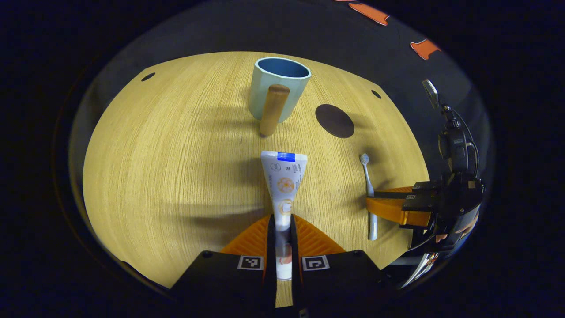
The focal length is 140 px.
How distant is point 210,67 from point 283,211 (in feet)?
1.375

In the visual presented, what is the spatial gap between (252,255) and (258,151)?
15.5 cm

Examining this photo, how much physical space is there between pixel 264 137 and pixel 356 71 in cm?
55.2

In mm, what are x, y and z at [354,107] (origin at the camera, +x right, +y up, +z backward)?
(194, 164, -319)

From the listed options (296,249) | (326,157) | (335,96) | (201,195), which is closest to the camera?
(296,249)

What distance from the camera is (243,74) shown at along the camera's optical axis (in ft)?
0.880

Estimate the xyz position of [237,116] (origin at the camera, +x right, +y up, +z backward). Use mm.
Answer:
(-76, 84, -217)

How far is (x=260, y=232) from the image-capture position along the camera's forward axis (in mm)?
103

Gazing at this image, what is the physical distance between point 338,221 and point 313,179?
88 mm

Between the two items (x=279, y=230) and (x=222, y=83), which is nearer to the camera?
(x=279, y=230)

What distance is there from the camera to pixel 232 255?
6.2cm

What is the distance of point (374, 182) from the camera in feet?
0.767

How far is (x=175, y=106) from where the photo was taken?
0.652 ft

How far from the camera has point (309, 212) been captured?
0.182 m

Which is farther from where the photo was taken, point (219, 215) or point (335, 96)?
point (335, 96)

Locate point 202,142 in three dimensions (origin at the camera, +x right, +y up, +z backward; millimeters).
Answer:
(-121, 31, -186)

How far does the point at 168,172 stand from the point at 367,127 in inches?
16.59

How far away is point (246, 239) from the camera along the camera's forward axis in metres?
0.091

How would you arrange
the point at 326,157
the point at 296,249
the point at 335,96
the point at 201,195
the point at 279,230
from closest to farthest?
the point at 296,249 < the point at 279,230 < the point at 201,195 < the point at 326,157 < the point at 335,96

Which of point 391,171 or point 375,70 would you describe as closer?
point 391,171

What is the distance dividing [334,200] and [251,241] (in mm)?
155

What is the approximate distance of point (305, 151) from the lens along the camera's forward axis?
22.1 cm

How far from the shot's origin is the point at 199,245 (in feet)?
0.417
